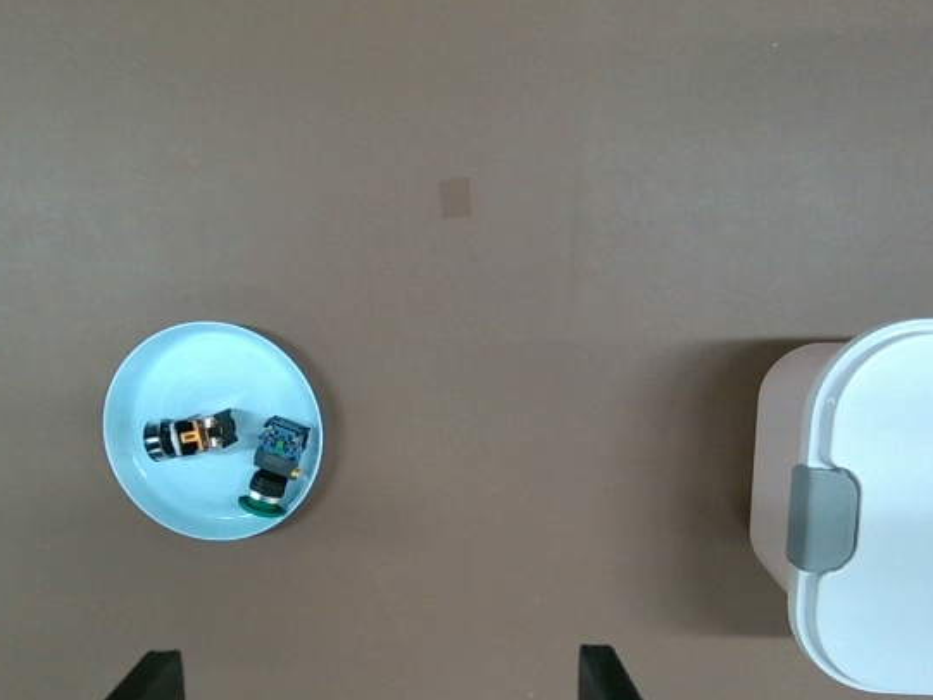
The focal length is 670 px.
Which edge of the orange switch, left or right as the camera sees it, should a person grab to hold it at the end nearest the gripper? right
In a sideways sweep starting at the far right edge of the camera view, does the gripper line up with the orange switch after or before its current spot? after
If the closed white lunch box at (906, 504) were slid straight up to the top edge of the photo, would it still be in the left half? no
